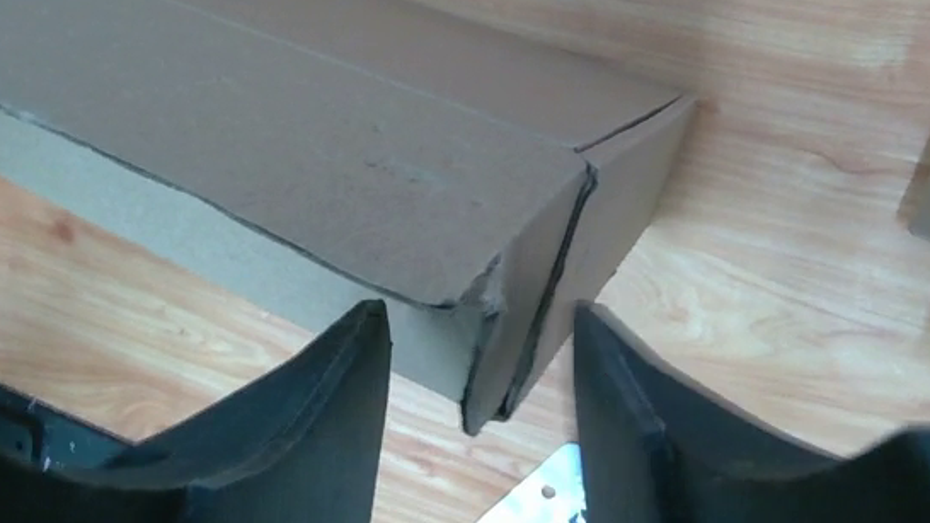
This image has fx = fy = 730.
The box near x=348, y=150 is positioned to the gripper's left.
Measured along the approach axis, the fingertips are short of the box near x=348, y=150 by 2.9 centimetres.
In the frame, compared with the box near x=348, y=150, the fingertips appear lower.
